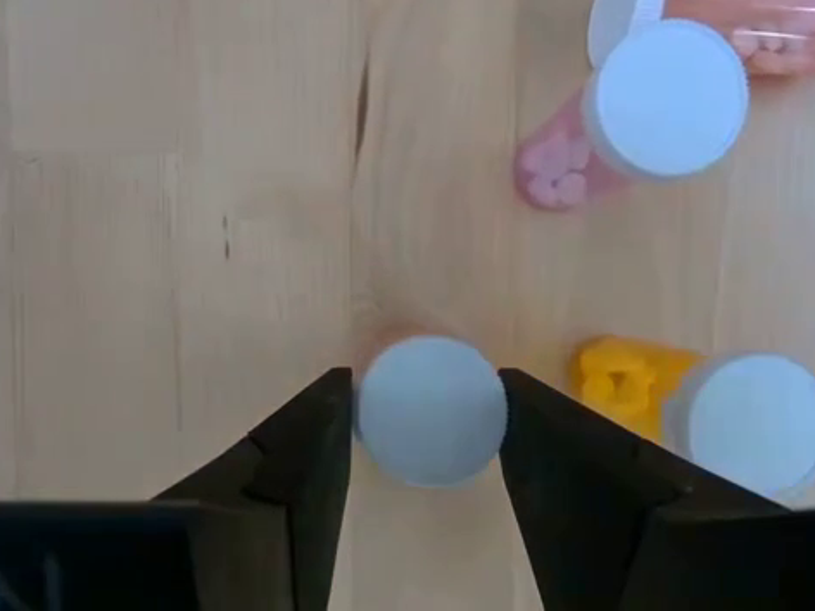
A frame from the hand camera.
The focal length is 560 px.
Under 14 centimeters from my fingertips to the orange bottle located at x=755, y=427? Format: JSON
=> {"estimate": true}
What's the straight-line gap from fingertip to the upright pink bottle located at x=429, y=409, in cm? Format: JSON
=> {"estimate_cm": 0.9}
